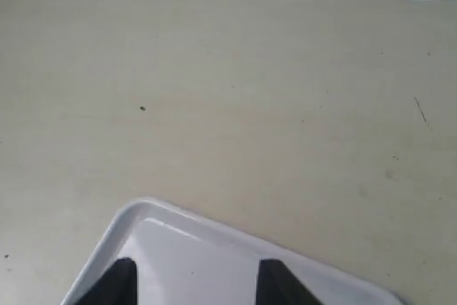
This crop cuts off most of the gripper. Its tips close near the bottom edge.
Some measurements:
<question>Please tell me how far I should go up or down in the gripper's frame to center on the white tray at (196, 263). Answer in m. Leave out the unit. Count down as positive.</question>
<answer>0.127</answer>
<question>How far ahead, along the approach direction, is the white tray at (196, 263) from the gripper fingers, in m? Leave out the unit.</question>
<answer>0.216</answer>
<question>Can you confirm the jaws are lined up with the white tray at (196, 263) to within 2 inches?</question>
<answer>No</answer>
